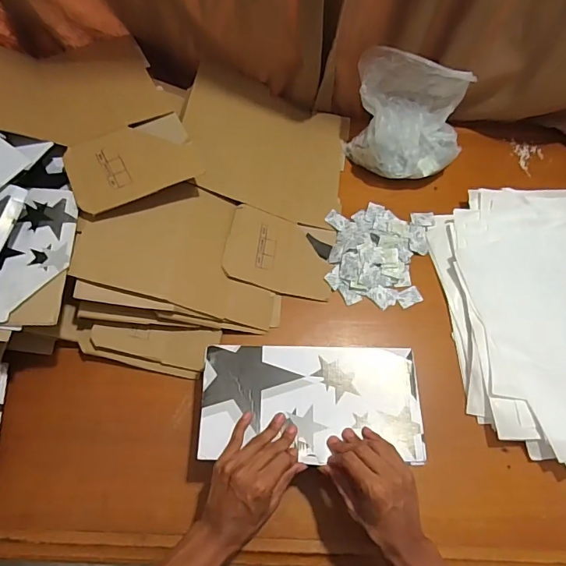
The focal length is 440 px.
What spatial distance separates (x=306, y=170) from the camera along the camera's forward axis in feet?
2.72

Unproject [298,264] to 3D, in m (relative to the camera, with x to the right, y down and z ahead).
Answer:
(0.027, -0.031, 0.746)

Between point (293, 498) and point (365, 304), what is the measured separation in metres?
0.32

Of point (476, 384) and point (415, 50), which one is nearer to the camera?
point (476, 384)

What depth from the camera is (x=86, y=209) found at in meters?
0.63

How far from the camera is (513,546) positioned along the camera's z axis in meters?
0.60

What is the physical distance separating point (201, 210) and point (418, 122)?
1.380 ft

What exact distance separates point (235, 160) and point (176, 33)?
24.5cm

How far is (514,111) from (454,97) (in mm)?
136

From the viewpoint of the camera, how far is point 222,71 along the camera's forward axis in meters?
0.84

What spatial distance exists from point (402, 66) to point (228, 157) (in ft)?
1.09

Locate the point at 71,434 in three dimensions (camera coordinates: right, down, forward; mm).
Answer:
(-317, 227, 655)

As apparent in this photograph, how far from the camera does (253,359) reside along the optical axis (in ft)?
1.94

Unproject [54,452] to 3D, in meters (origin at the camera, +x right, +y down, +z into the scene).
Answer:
(-0.336, 0.250, 0.644)

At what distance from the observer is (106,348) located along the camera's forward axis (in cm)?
66.5

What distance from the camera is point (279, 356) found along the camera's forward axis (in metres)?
0.59

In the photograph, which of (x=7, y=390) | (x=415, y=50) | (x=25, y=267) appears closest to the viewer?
(x=25, y=267)

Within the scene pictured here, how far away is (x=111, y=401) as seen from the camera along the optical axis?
0.68m

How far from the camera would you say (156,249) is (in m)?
0.66

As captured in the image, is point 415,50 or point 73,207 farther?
point 415,50

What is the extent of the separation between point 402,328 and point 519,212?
0.29 metres

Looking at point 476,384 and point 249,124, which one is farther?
point 249,124

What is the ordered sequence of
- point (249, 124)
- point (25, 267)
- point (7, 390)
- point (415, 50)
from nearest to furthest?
point (25, 267), point (7, 390), point (415, 50), point (249, 124)
